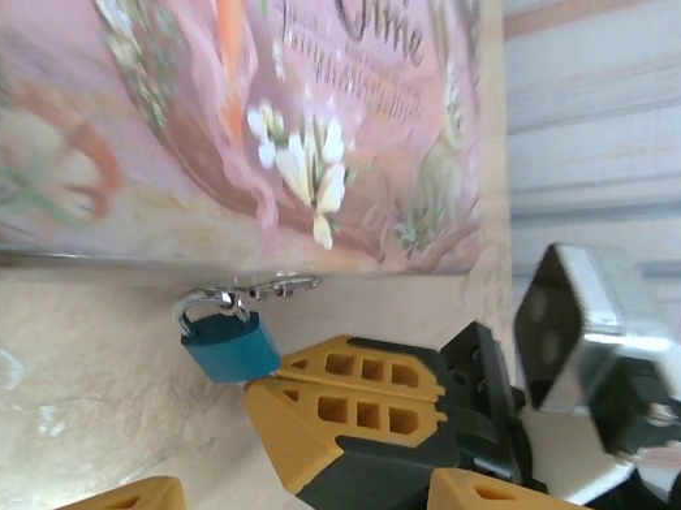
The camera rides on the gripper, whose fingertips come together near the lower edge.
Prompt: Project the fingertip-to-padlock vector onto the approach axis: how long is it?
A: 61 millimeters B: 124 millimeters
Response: A

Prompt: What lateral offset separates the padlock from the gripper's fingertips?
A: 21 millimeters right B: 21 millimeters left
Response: B

